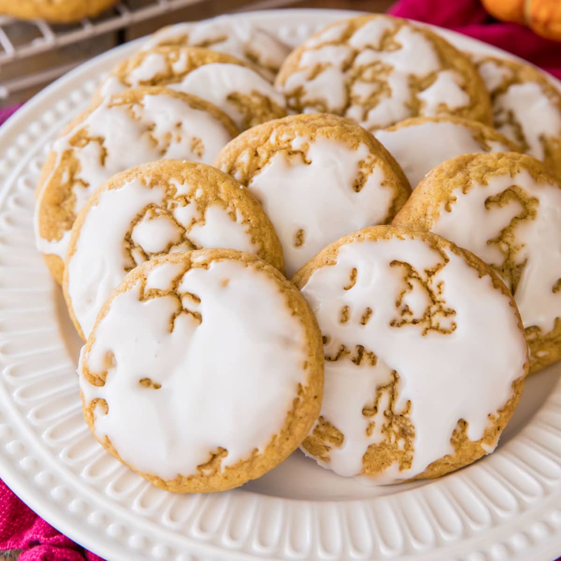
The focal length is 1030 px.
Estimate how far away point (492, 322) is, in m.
0.275
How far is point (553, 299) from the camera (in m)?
0.299
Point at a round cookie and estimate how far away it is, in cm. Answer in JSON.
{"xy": [411, 354], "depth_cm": 27.3}
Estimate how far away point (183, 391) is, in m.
0.265
